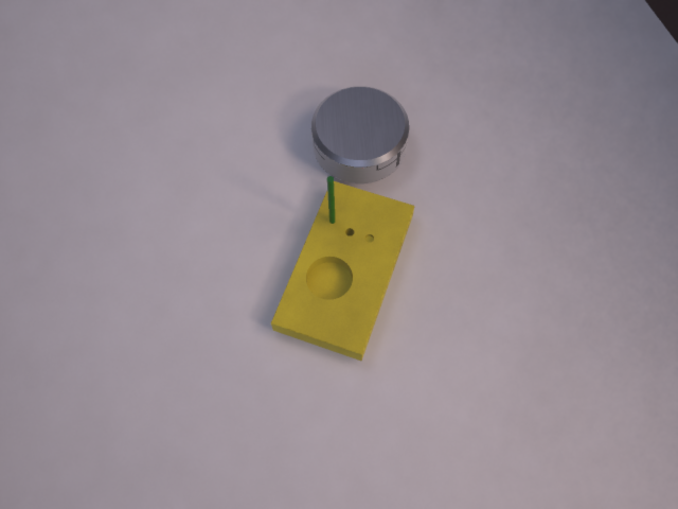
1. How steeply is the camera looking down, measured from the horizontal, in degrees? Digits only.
65
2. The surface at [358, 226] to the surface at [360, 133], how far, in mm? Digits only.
83
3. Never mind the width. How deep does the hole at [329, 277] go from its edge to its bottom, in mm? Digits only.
12
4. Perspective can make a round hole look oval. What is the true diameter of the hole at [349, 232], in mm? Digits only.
7
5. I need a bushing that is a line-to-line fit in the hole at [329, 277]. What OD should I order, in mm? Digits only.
37
